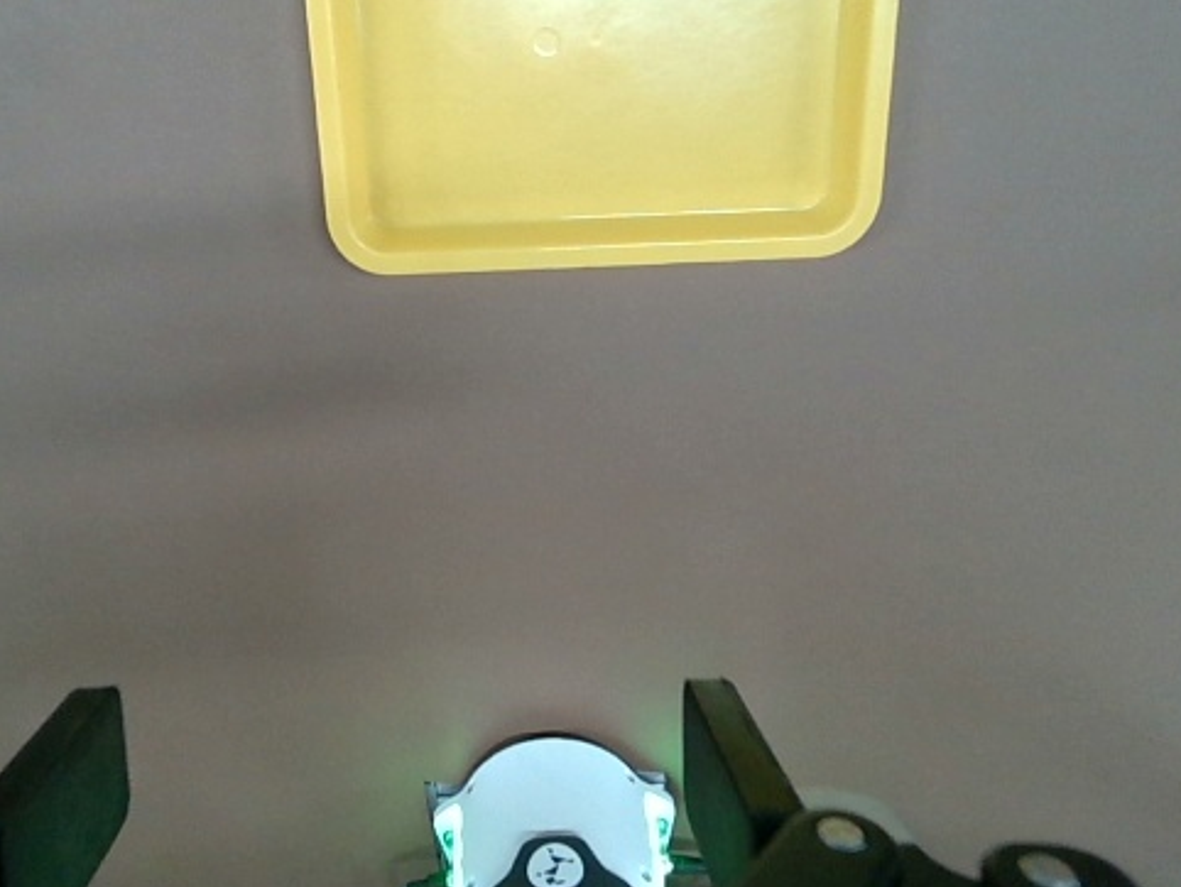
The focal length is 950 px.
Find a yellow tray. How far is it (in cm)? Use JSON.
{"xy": [601, 1], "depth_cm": 55.7}
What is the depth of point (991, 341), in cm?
61.4
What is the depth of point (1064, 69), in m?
0.559
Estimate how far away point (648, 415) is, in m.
0.637
